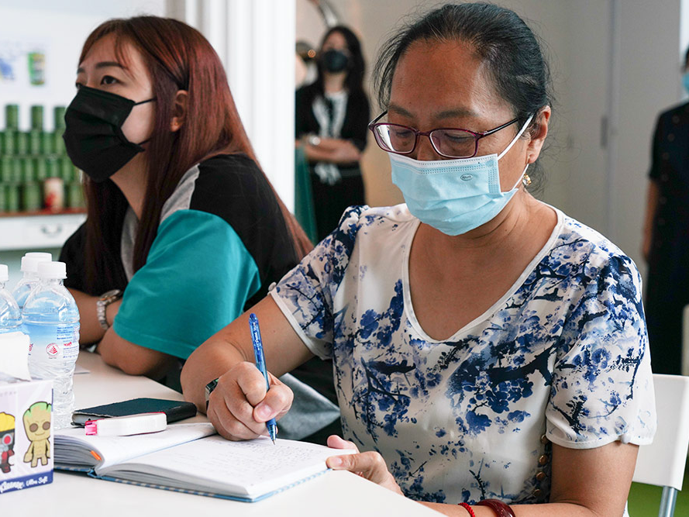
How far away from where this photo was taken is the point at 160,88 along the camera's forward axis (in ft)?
5.68

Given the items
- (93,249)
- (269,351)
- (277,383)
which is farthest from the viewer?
(93,249)

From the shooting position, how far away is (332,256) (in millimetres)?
1363

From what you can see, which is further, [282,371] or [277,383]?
[282,371]

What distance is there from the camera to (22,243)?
380cm

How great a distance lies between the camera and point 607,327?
1054 millimetres

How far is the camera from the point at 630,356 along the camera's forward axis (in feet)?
3.43

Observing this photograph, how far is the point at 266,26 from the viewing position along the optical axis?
7.83ft

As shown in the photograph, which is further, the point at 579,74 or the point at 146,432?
the point at 579,74

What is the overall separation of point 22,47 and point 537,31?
11.1ft

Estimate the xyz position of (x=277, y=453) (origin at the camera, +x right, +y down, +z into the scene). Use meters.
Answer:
(-0.08, 0.23, 0.95)

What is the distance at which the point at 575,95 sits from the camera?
4445 millimetres

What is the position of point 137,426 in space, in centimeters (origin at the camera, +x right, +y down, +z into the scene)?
(-26, 21, 99)

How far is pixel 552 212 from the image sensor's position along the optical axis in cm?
123

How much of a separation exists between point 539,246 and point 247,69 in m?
1.44

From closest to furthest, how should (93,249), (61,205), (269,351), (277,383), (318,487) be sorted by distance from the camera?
(318,487) → (277,383) → (269,351) → (93,249) → (61,205)

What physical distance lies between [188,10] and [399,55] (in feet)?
4.39

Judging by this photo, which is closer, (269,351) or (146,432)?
(146,432)

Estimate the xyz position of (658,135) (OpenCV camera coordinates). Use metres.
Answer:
(1.54, -0.61, 3.88)

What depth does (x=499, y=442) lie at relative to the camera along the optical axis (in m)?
1.12

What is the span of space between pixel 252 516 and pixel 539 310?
540 millimetres

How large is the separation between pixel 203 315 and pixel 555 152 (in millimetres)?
717

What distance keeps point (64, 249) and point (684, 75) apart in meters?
3.04
